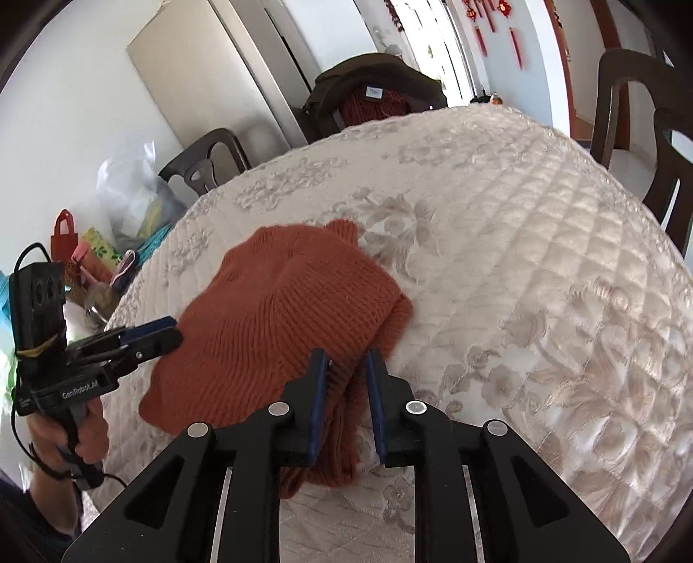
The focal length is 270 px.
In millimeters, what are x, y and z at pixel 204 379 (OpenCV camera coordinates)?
(-87, 54, 142)

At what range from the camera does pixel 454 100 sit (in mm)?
2531

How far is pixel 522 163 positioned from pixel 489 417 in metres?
0.281

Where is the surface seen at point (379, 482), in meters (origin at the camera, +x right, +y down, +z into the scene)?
(0.017, 0.096, 0.108)

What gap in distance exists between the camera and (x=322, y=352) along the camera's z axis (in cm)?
11.0

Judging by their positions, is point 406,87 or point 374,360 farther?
point 406,87

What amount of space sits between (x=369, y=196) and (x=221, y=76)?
44.61 inches

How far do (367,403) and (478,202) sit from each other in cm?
20.1

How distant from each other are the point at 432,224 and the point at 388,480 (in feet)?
0.653

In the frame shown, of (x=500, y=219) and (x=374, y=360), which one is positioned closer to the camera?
(x=374, y=360)

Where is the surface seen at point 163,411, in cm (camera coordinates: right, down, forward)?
(-12.2, 8.0, 13.5)

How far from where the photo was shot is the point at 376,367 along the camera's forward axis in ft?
0.329

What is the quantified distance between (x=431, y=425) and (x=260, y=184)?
0.546m

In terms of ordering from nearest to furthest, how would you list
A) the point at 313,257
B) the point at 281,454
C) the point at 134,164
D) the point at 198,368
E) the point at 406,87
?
the point at 281,454, the point at 198,368, the point at 313,257, the point at 134,164, the point at 406,87

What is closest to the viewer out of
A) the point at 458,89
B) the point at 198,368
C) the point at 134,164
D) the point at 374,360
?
the point at 374,360

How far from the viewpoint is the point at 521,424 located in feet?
0.325

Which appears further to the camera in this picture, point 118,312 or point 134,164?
point 134,164

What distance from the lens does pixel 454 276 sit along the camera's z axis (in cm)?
17.7

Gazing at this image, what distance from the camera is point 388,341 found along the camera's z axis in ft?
0.506

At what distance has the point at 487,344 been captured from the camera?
136mm

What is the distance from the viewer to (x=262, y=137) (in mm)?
1028

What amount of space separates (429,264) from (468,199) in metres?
0.094

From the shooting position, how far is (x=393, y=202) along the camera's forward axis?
0.873 feet
